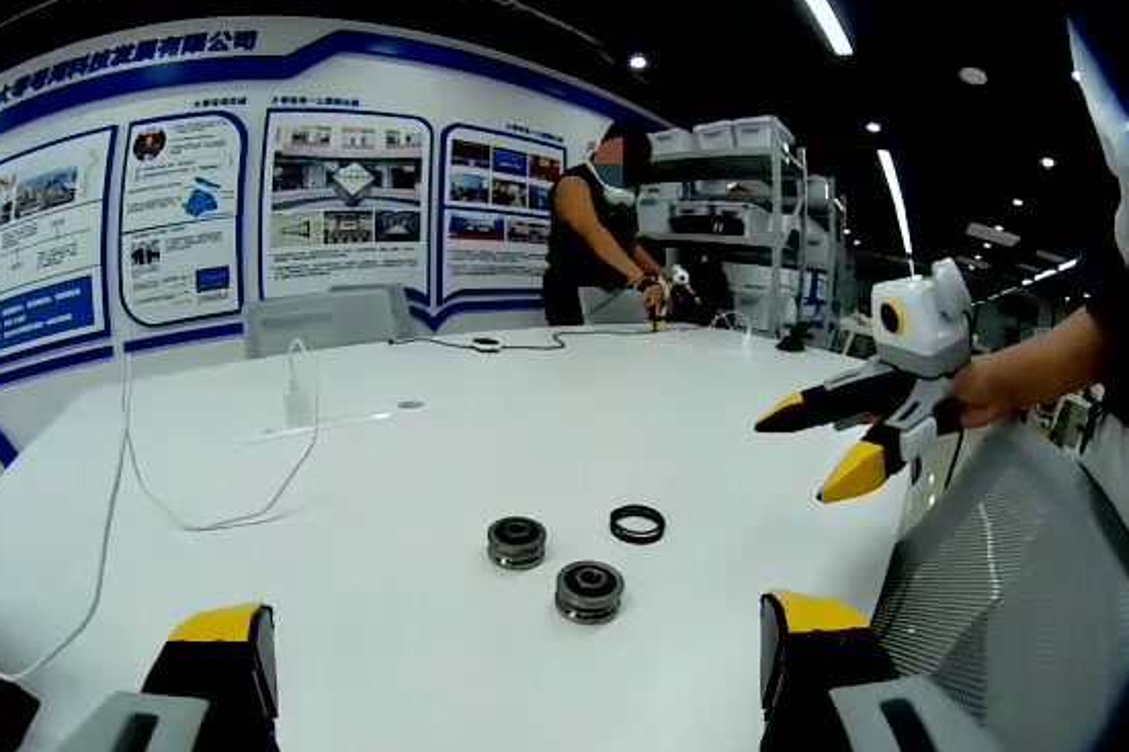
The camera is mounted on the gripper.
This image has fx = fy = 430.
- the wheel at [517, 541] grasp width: 0.039 meters
